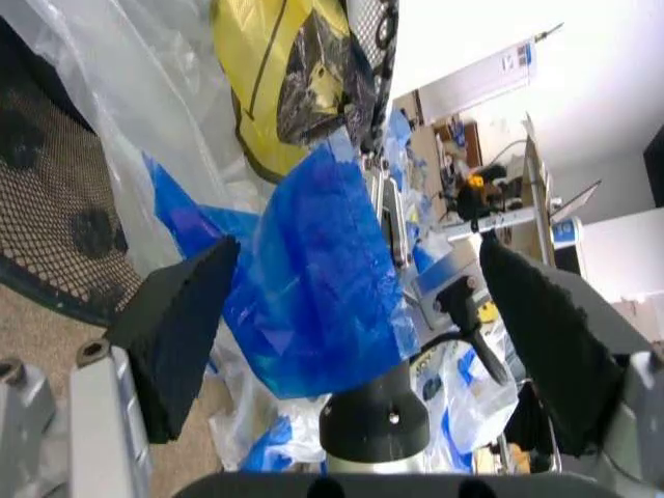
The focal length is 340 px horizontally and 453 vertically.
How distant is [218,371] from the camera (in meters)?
0.670

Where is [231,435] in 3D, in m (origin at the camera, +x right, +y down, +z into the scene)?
(-0.183, 0.258, 0.617)

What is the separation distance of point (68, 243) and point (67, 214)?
0.032 m

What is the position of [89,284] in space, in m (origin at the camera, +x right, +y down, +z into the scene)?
(-0.361, 0.040, 0.497)

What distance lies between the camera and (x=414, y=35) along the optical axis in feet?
1.728

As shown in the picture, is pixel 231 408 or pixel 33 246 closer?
pixel 33 246

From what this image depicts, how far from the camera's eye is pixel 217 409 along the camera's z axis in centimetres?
66.3

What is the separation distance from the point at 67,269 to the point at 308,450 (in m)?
0.471

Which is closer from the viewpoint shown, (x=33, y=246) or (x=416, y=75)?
(x=33, y=246)

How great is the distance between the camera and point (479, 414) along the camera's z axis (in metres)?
0.763

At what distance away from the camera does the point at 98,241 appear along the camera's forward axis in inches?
20.31

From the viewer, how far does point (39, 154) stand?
0.460 meters

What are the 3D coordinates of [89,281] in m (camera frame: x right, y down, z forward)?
(-0.362, 0.037, 0.498)

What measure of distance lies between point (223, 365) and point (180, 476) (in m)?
0.160

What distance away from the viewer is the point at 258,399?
64.2cm

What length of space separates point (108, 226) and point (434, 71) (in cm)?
58.7

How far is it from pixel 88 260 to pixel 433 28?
0.589 m

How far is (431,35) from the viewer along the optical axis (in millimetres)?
530

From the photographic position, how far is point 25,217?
438 millimetres

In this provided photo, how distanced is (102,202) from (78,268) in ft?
0.286
